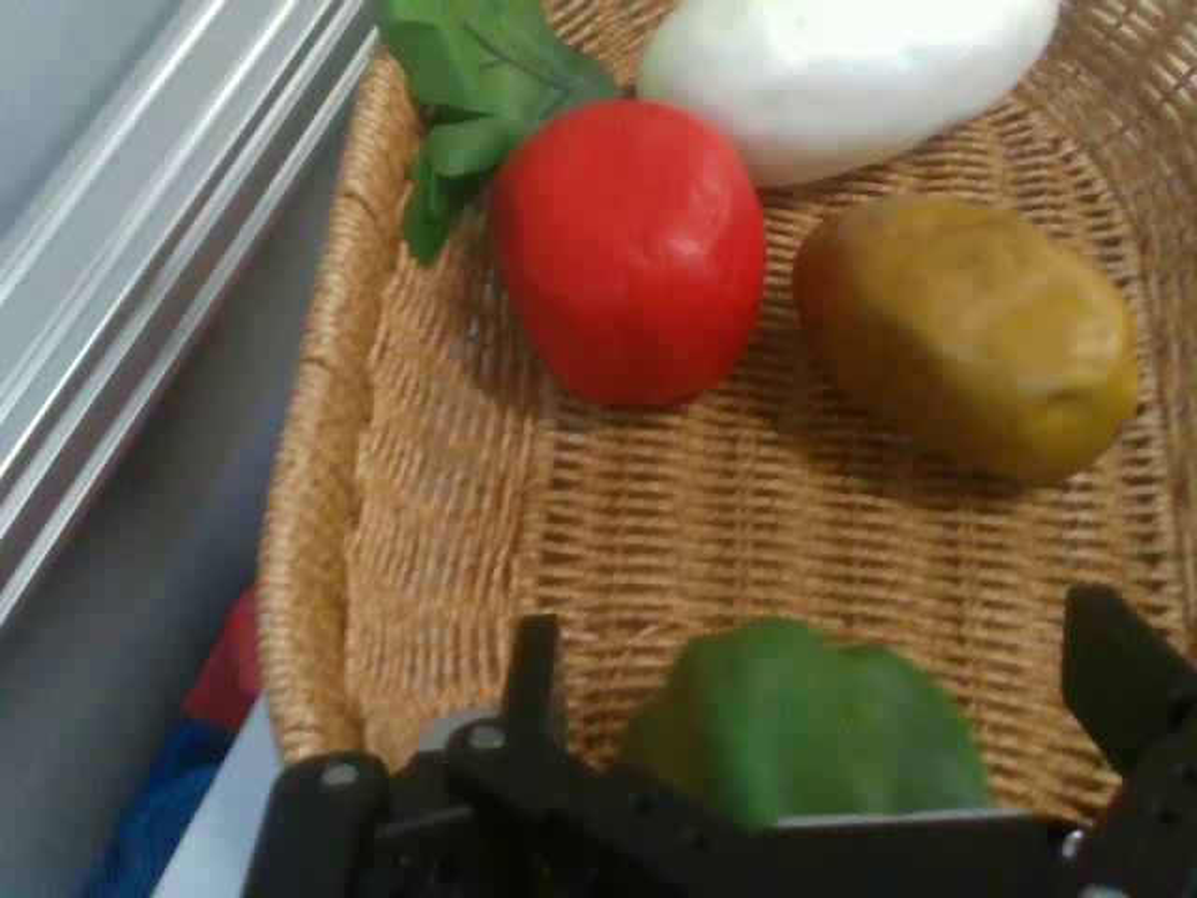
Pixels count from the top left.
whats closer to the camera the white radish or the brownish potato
the brownish potato
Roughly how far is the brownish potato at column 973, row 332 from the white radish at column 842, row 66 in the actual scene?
Best guess: 8.7 centimetres.
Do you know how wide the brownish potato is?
5.7 centimetres
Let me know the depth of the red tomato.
The camera is 26.9 centimetres from the red tomato.
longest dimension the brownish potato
Approximately 8.8 centimetres.
